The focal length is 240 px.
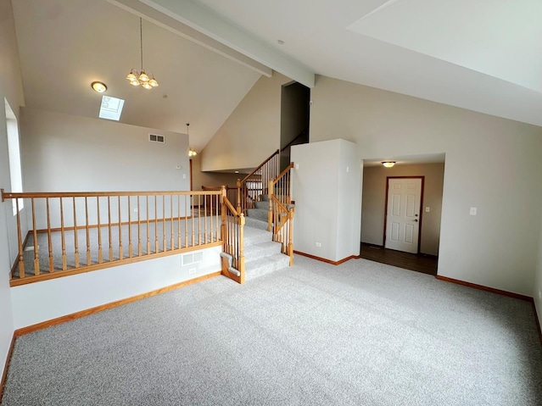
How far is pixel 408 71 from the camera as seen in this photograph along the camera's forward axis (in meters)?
2.81

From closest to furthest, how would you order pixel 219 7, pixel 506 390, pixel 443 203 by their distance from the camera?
pixel 506 390 → pixel 219 7 → pixel 443 203

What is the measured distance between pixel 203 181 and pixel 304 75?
21.6ft

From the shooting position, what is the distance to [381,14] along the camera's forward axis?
2.26 m

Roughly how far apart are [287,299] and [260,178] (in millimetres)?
5111

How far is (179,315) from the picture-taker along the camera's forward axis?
2977mm

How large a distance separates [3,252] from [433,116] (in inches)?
236

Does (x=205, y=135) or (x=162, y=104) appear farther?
(x=205, y=135)

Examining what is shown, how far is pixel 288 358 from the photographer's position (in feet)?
7.44

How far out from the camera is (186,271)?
392cm

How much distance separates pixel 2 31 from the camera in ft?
9.92

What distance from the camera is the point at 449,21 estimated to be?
82.5 inches

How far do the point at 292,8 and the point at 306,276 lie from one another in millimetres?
3799

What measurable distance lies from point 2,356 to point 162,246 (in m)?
2.17

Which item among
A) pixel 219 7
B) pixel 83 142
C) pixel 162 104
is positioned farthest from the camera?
pixel 162 104

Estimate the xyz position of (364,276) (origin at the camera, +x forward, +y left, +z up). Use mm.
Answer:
(4384, -1676, -1326)

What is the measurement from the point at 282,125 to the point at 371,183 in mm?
3089

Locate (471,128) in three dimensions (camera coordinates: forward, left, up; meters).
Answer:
(3.84, -3.16, 1.18)

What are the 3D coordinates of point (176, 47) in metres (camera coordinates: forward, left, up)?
(5.78, 2.24, 3.69)

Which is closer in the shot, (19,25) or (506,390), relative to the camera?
(506,390)

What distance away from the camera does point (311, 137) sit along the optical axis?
6.08 metres

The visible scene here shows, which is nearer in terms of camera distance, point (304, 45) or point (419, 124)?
point (304, 45)

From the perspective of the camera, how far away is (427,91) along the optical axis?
125 inches
